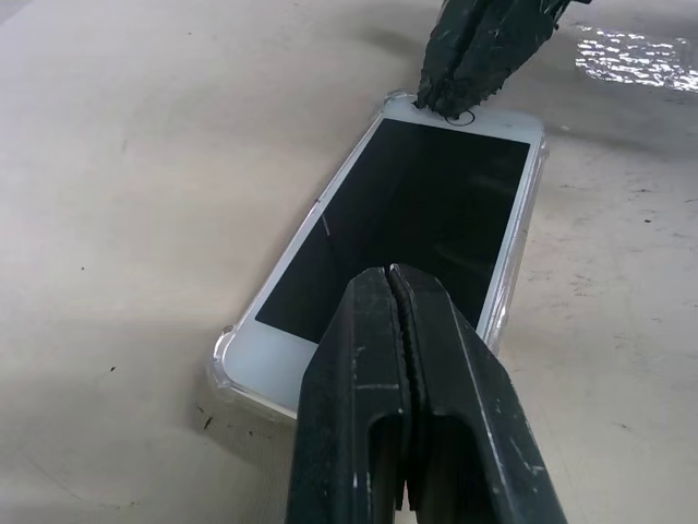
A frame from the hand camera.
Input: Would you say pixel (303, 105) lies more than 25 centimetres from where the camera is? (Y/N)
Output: N
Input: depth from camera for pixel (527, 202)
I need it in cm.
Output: 13.3 centimetres
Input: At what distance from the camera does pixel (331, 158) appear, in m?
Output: 0.146 metres
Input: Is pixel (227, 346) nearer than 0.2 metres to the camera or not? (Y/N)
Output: Y
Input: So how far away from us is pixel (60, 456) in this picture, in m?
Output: 0.091 metres
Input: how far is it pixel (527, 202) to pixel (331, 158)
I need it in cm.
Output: 6.5 centimetres
